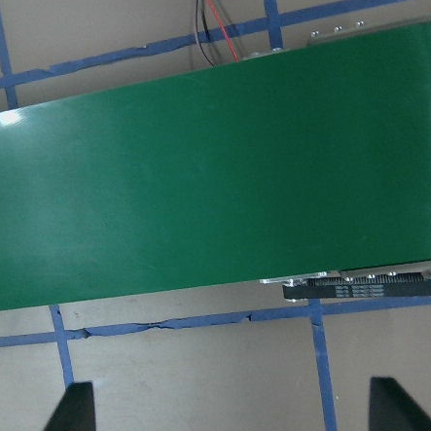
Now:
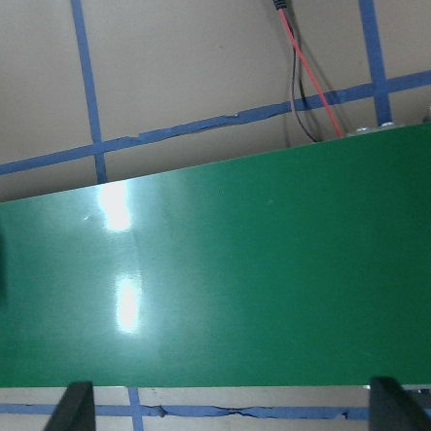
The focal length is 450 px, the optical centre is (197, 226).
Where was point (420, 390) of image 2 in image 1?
[306, 284]
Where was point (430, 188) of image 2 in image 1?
[309, 104]
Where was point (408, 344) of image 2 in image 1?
[293, 241]
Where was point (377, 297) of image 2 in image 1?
[267, 202]
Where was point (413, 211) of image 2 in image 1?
[295, 125]
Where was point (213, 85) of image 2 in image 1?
[121, 17]
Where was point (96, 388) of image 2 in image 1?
[20, 319]
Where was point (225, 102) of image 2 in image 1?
[133, 34]
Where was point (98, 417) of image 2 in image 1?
[24, 346]
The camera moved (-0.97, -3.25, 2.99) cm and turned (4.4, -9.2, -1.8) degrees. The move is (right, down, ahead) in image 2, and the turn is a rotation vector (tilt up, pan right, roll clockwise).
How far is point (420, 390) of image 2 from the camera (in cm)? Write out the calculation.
Match in image 1: (306, 284)
Lens distortion: small
With the camera's turn undone = (306, 284) rotated by (-4.4, 9.2, 1.8) degrees = (386, 329)
Shift in y = 329 - 390 = -61 px
Pixels from centre = 329 - 226 = 103 px
Depth = (focal length * move down - pixels from centre * move ahead) / shift = (450 * (-3.25) - 103 * 2.99) / (-61) = (-1462.5 - 307.97) / (-61) = -1770.47 / (-61) = 29.0 cm
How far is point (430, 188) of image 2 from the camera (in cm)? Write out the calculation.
Match in image 1: (309, 104)
Lens distortion: small
With the camera's turn undone = (309, 104) rotated by (-4.4, 9.2, 1.8) degrees = (390, 140)
Shift in y = 140 - 188 = -48 px
Pixels from centre = 140 - 226 = -86 px
Depth = (focal length * move down - pixels from centre * move ahead) / shift = (450 * (-3.25) - (-86) * 2.99) / (-48) = (-1462.5 - (-257.14)) / (-48) = -1205.36 / (-48) = 25.1 cm
